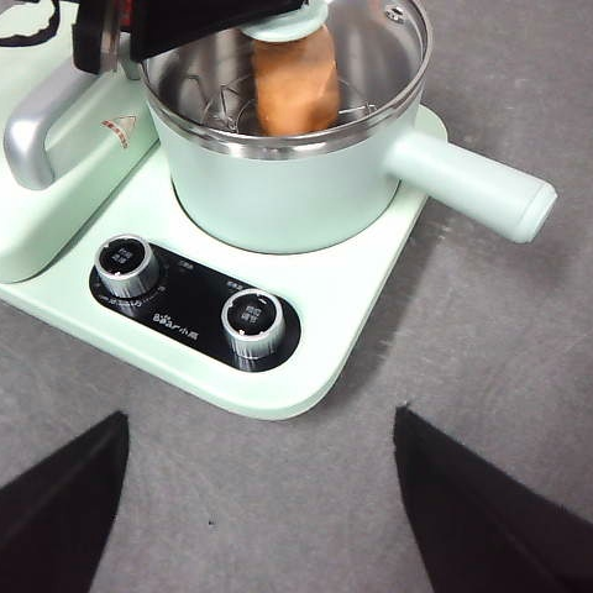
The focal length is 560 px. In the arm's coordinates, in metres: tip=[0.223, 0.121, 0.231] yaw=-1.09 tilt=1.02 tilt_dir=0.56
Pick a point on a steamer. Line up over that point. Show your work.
Steamer: at (284, 185)
Where the gripper would land: below the picture
Offset right in the picture ≈ 0.002 m
Offset up in the picture ≈ 0.168 m
Picture right, in the arm's axes = (cos(yaw), sin(yaw)) = (cos(-1.09), sin(-1.09)) = (0.462, -0.887)
Picture up, in the arm's axes = (-sin(yaw), cos(yaw)) = (0.887, 0.462)
Move = offset right · picture right + offset up · picture up = 0.002 · (0.462, -0.887) + 0.168 · (0.887, 0.462) = (0.150, 0.076) m
Goal = tip + move = (0.223, 0.121) + (0.150, 0.076) = (0.373, 0.197) m
Length of the move = √(0.150² + 0.076²) = 0.168 m
Lined up already (within 0.02 m)? 0.168 ≥ 0.02, so no
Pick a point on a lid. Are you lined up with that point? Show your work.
Lid: at (378, 50)
Where the gripper would land: below the picture
Offset right in the picture ≈ 0.061 m
Offset up in the picture ≈ 0.271 m
Picture right, in the arm's axes = (cos(yaw), sin(yaw)) = (cos(-1.09), sin(-1.09)) = (0.462, -0.887)
Picture up, in the arm's axes = (-sin(yaw), cos(yaw)) = (0.887, 0.462)
Move = offset right · picture right + offset up · picture up = 0.061 · (0.462, -0.887) + 0.271 · (0.887, 0.462) = (0.269, 0.071) m
Goal = tip + move = (0.223, 0.121) + (0.269, 0.071) = (0.492, 0.192) m
Length of the move = √(0.269² + 0.071²) = 0.278 m
Lined up (within 0.02 m)? 0.278 ≥ 0.02, so no
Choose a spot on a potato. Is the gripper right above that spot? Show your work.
Potato: at (294, 77)
Where the gripper would land: below the picture
Offset right in the picture ≈ 0.011 m
Offset up in the picture ≈ 0.222 m
Picture right, in the arm's axes = (cos(yaw), sin(yaw)) = (cos(-1.09), sin(-1.09)) = (0.462, -0.887)
Picture up, in the arm's axes = (-sin(yaw), cos(yaw)) = (0.887, 0.462)
Move = offset right · picture right + offset up · picture up = 0.011 · (0.462, -0.887) + 0.222 · (0.887, 0.462) = (0.202, 0.093) m
Goal = tip + move = (0.223, 0.121) + (0.202, 0.093) = (0.425, 0.214) m
Length of the move = √(0.202² + 0.093²) = 0.222 m
Lined up (within 0.02 m)? 0.222 ≥ 0.02, so no
